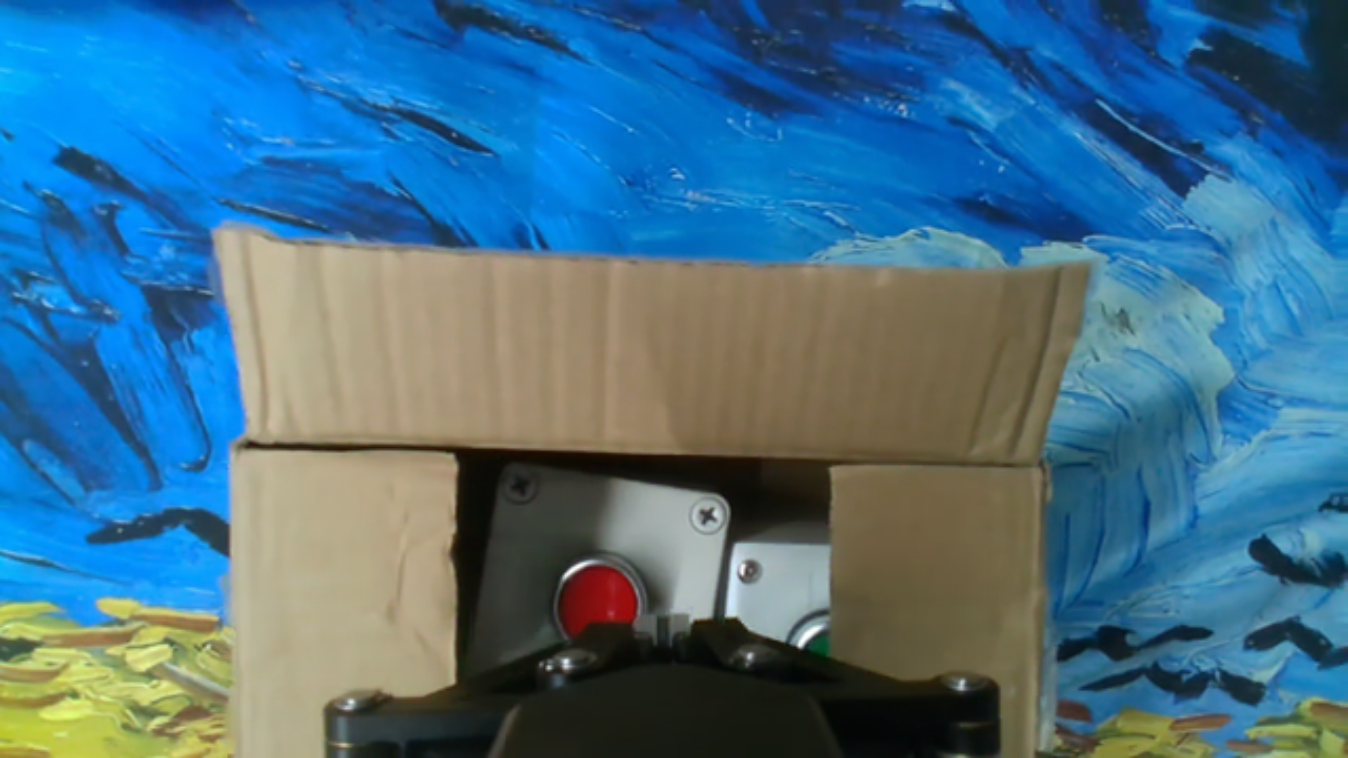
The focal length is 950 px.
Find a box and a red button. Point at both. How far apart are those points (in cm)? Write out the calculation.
Box: at (854, 380), depth ≈ 23.5 cm
Red button: at (597, 596), depth ≈ 28.5 cm
Offset in the image plane ≈ 9.4 cm
Depth offset = 28.5 - 23.5 = 5.0 cm
Total distance = √(offset in the image plane² + depth offset²) = √(9.4² + 5.0²) = 10.6 cm
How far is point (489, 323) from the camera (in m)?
0.222
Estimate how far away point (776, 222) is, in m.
0.388
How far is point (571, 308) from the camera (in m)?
0.221
